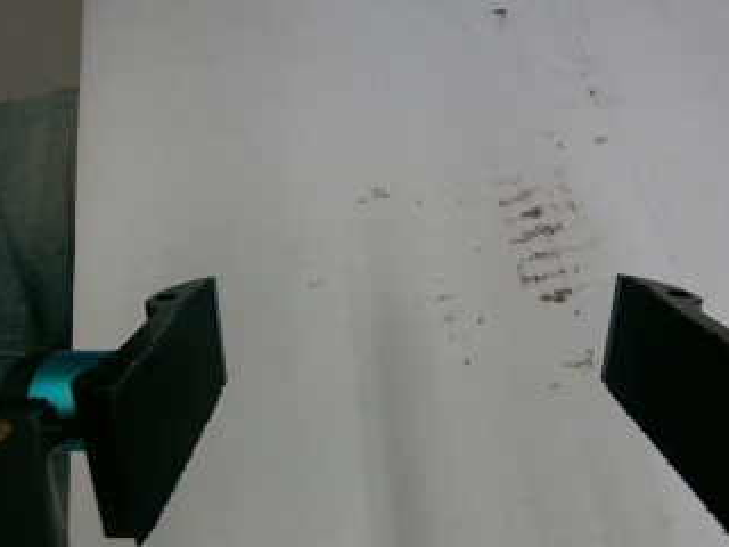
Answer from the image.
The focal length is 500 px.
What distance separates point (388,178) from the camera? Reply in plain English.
The estimated depth of point (388,178) from the camera is 26.6 centimeters.
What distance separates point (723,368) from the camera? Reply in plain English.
The estimated depth of point (723,368) from the camera is 7.4 centimeters.
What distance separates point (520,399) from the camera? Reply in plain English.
The estimated depth of point (520,399) from the camera is 22.8 centimeters.
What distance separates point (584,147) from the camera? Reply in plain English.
The estimated depth of point (584,147) from the camera is 26.9 centimeters.
